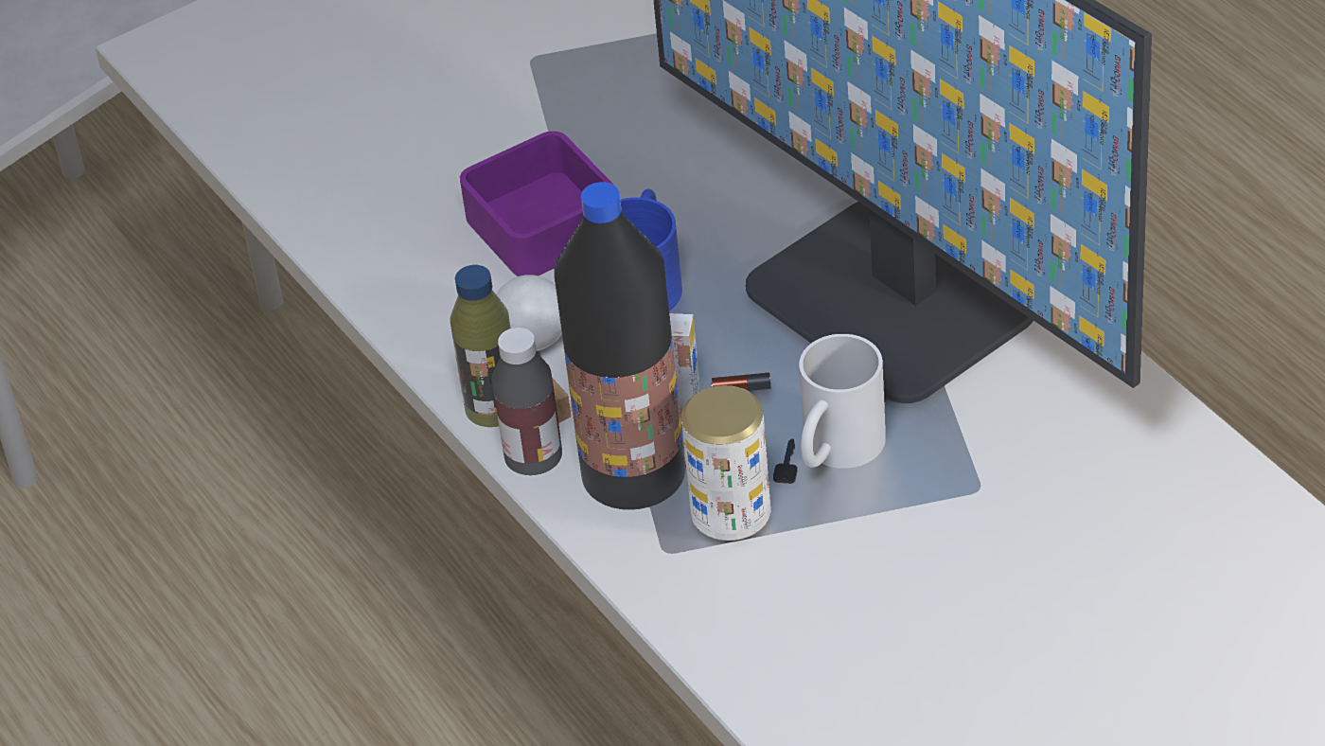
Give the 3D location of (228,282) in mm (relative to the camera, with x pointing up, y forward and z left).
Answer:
(110, 4043, 527)

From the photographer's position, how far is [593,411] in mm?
2695

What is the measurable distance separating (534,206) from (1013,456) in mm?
536

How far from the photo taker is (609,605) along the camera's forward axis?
8.860 ft

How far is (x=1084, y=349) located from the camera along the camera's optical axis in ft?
8.884

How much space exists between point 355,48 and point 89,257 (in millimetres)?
969

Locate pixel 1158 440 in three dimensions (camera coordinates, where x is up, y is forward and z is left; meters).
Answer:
(-0.056, 2.778, -0.414)

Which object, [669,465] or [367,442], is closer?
[669,465]

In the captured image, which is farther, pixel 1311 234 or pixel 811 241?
pixel 1311 234

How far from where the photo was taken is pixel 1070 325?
270.3 cm

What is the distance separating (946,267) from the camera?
2.933m

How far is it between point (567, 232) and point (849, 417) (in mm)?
367

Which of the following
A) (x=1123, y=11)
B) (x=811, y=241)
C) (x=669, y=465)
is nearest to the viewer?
(x=669, y=465)

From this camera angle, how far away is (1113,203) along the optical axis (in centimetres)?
256.6

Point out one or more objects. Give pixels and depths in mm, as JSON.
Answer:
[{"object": "key", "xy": [786, 468], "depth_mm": 2783}, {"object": "monitor", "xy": [944, 168], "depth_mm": 2731}]

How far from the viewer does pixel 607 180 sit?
2.991m

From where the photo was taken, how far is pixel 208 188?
13.682 feet

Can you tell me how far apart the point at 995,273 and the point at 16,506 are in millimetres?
1476
